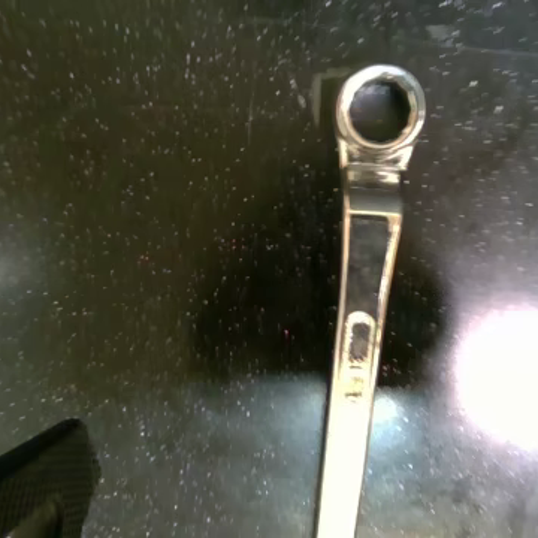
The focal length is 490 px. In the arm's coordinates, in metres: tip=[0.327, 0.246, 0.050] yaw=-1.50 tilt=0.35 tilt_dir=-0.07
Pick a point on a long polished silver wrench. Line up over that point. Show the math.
Long polished silver wrench: at (356, 344)
Where the gripper would land: (318, 376)
Offset right in the picture ≈ 0.010 m
Offset up in the picture ≈ 0.012 m
Picture right, in the arm's axes = (cos(yaw), sin(yaw)) = (cos(-1.50), sin(-1.50)) = (0.071, -0.997)
Picture up, in the arm's axes = (-sin(yaw), cos(yaw)) = (0.997, 0.071)
Move = offset right × picture right + offset up × picture up = 0.010 × (0.071, -0.997) + 0.012 × (0.997, 0.071) = (0.013, -0.009) m
Goal = tip + move = (0.327, 0.246) + (0.013, -0.009) = (0.340, 0.237) m
Distance to move = √(0.013² + (-0.009)²) = 0.016 m
Lined up to begin with (within 0.02 m)? 0.016 < 0.02, so yes
